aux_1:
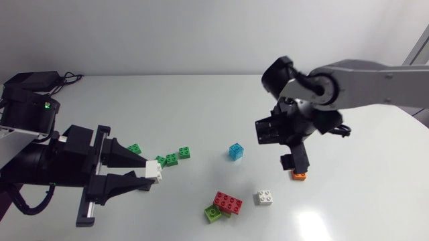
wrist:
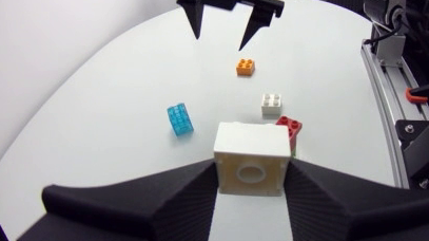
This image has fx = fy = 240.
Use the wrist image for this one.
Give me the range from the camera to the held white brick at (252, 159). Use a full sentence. The estimated depth of the held white brick at (252, 159) from the camera is 9.4 cm.
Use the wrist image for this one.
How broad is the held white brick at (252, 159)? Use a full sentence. From the image, the width of the held white brick at (252, 159) is estimated at 3.0 cm.
